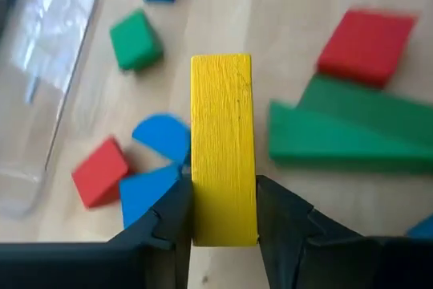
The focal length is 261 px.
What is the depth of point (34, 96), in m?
0.244
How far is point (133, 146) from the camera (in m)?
0.180
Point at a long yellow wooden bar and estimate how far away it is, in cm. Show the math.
Pixel: (221, 148)
Endpoints: (219, 53), (226, 246)
Size in the image = sqrt((226 - 219)^2 + (246 - 53)^2) = 193 px
True size ≈ 7.3 cm
Depth = focal length * true size / size in the image = 261 * 7.3 / 193 = 9.9 cm
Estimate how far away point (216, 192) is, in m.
0.095
